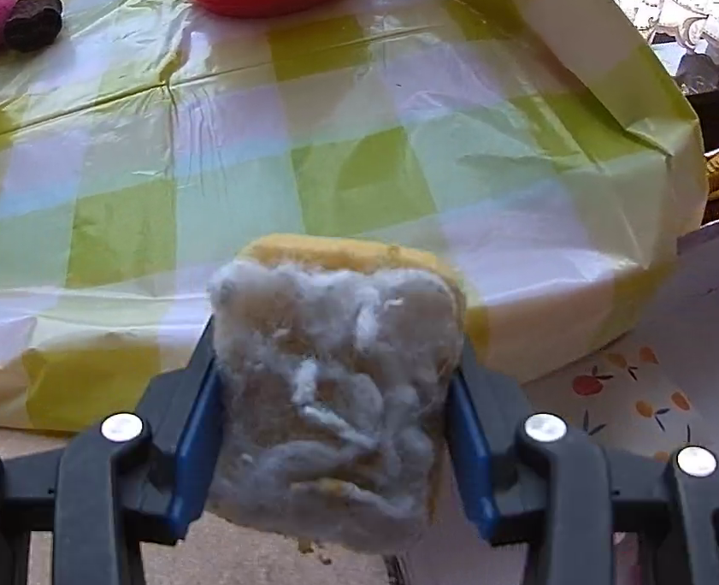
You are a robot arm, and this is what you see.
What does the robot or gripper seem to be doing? It seems to be holding a fuzzy, sponge-like pad near a covered table, perhaps to wipe it.
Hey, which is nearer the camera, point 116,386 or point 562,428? Point 562,428.
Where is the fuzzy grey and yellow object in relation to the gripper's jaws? Between the two jaws
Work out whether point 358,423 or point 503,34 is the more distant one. Point 503,34.
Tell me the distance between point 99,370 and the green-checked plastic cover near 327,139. 0.15 m.
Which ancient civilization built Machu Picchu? The Inca
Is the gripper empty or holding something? Holding something
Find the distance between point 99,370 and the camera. 0.17 m.
